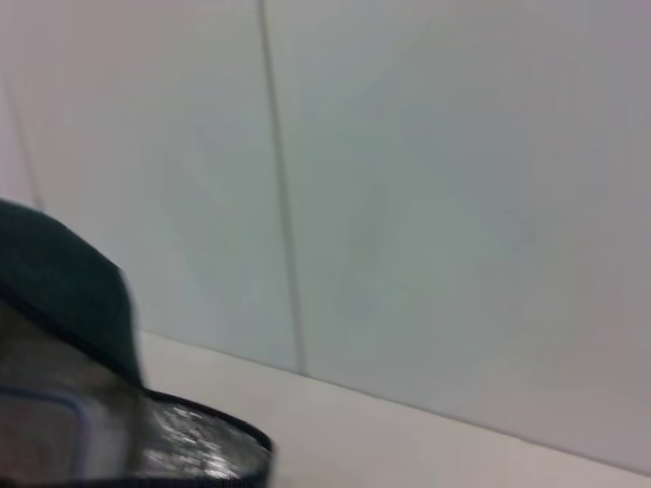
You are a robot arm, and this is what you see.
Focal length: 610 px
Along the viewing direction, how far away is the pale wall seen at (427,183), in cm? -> Somewhere near 40 centimetres.
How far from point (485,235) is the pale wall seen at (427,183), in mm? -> About 50 millimetres apart.
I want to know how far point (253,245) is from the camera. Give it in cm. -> Around 52 centimetres.
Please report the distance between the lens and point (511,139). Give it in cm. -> The depth is 36 centimetres.
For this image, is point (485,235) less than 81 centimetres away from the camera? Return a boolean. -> True
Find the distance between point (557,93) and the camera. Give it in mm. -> Its depth is about 335 millimetres.
